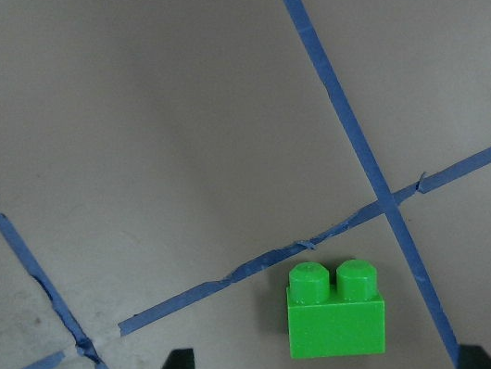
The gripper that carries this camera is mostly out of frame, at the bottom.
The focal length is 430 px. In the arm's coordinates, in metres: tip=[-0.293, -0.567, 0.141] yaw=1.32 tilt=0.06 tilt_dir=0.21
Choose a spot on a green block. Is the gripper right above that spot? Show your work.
Green block: at (333, 319)
Going straight down, the gripper lands at: (303, 250)
Gap right in the image ≈ 0.017 m
Gap up in the image ≈ -0.038 m
Image right, in the arm's axes = (cos(yaw), sin(yaw)) = (cos(1.32), sin(1.32)) = (0.248, 0.969)
Image up, in the arm's axes = (-sin(yaw), cos(yaw)) = (-0.969, 0.248)
Move = gap right × image right + gap up × image up = 0.017 × (0.248, 0.969) + (-0.038) × (-0.969, 0.248) = (0.041, 0.007) m
Goal = tip + move = (-0.293, -0.567) + (0.041, 0.007) = (-0.252, -0.560) m
Length of the move = √(0.041² + 0.007²) = 0.042 m
Lined up (within 0.02 m)? 0.042 ≥ 0.02, so no
